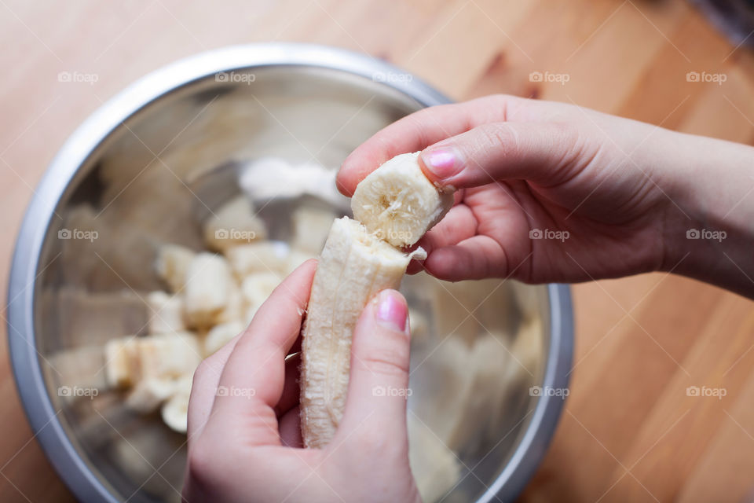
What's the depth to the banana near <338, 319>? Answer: around 26.0 cm
